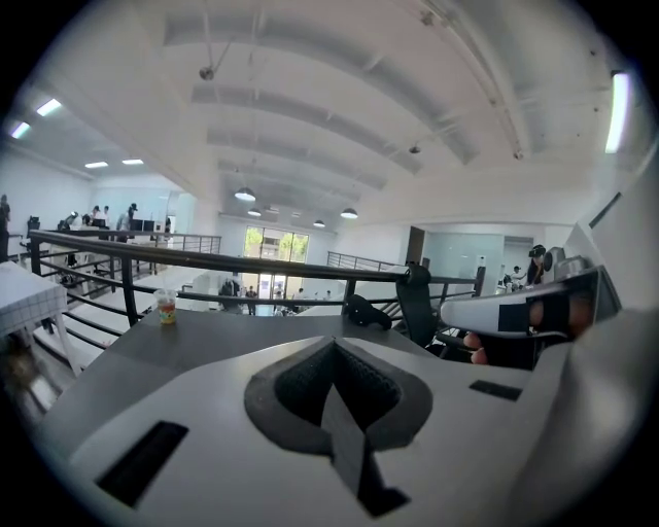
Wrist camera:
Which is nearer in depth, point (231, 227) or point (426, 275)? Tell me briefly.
That would be point (426, 275).

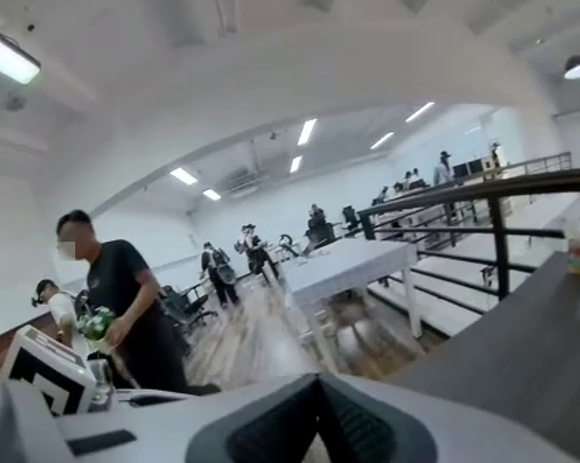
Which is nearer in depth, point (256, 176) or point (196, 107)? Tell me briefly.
That would be point (196, 107).

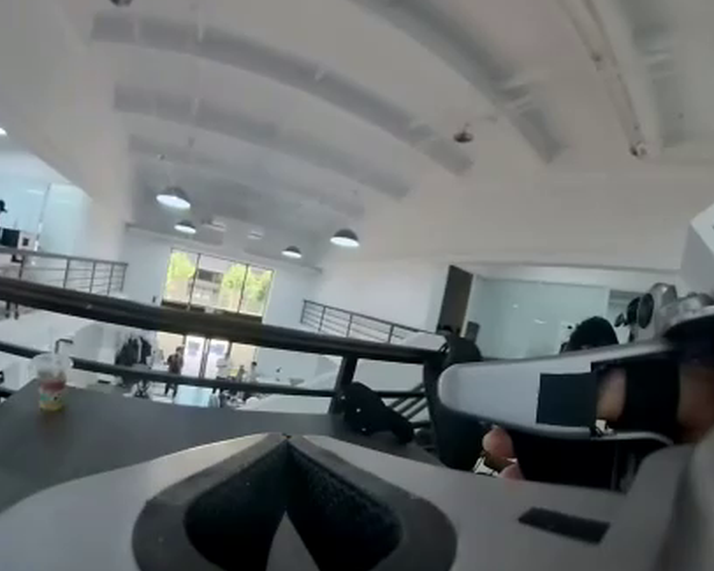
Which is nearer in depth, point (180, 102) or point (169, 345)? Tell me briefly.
That would be point (180, 102).

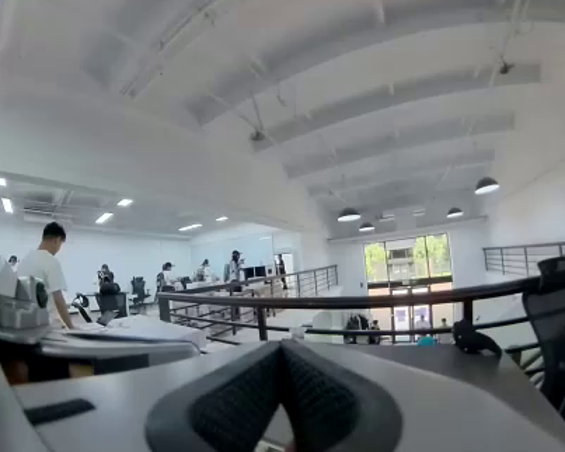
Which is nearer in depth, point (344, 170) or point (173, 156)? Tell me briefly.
That would be point (173, 156).

